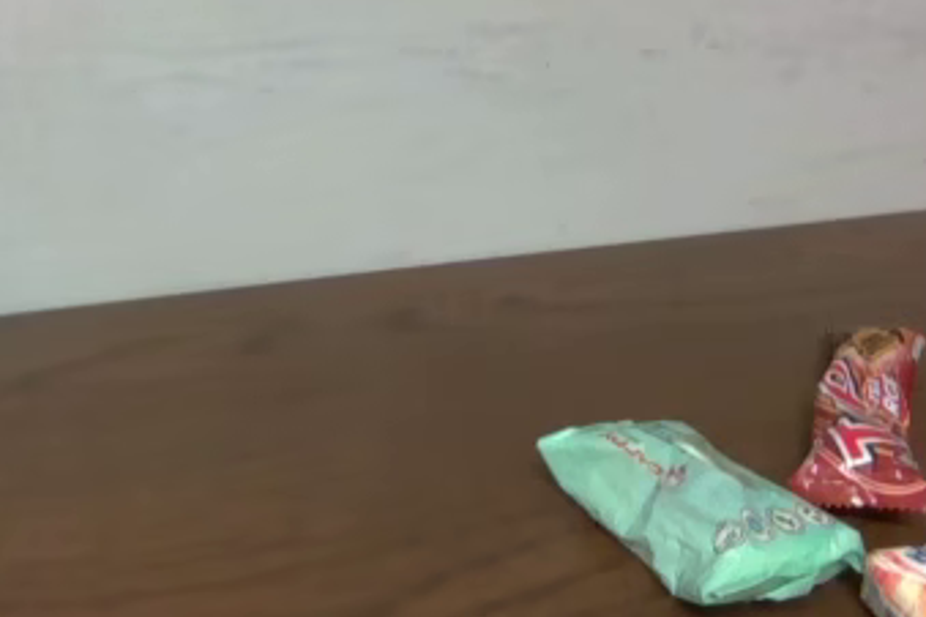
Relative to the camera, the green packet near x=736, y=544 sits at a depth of 31.1 centimeters.
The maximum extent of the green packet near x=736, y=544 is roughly 11.7 centimeters.
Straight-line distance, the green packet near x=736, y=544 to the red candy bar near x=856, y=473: 8.2 centimeters.
